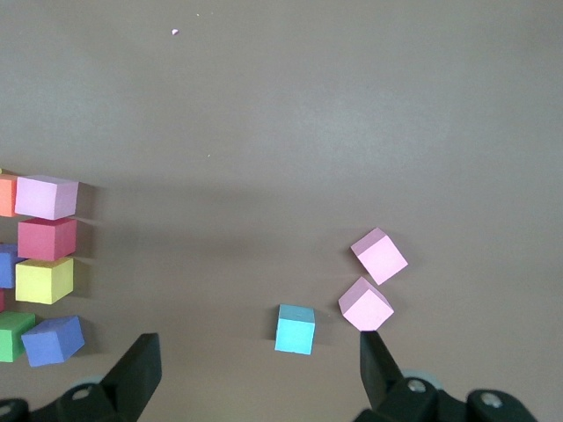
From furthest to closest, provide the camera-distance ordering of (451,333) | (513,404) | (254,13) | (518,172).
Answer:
(451,333) > (518,172) > (254,13) > (513,404)

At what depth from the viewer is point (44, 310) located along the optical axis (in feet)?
2.061

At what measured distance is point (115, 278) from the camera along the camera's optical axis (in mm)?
616

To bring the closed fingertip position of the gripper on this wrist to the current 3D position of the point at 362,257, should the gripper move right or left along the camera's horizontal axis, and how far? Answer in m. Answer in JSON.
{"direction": "right", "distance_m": 0.137}

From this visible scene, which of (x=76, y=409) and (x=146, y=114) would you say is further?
(x=146, y=114)

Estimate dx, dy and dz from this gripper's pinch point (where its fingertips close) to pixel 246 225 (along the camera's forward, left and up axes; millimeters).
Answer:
(433, 54, 37)

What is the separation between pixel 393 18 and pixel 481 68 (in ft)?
0.544

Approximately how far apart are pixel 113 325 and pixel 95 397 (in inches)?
24.08

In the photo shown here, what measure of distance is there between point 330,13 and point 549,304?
0.638 meters

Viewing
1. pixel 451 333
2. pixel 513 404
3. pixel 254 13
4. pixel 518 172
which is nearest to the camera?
pixel 513 404

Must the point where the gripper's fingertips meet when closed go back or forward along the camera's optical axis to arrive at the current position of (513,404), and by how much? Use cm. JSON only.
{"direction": "back", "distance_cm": 7.0}

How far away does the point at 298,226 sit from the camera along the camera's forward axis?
0.596 metres

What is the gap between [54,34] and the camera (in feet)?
1.803

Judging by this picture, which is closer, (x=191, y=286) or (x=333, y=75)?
(x=333, y=75)

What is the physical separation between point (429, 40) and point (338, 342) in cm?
54.3

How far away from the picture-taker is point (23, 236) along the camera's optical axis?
1.784ft

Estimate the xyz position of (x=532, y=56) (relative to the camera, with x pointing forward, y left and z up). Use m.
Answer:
(0.546, -0.403, 0.253)

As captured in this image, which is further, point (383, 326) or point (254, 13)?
point (383, 326)

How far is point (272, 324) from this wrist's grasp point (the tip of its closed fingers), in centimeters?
48.5

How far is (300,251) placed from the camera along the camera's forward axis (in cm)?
60.3

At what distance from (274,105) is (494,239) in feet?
1.472

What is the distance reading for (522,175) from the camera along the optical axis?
0.577 metres

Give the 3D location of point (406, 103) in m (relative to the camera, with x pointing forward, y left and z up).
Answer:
(0.561, -0.204, 0.181)

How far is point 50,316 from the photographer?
2.067 feet

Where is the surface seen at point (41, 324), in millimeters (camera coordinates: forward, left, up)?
(606, 435, -202)

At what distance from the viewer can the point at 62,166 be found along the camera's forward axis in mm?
584

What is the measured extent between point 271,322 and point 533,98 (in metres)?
0.588
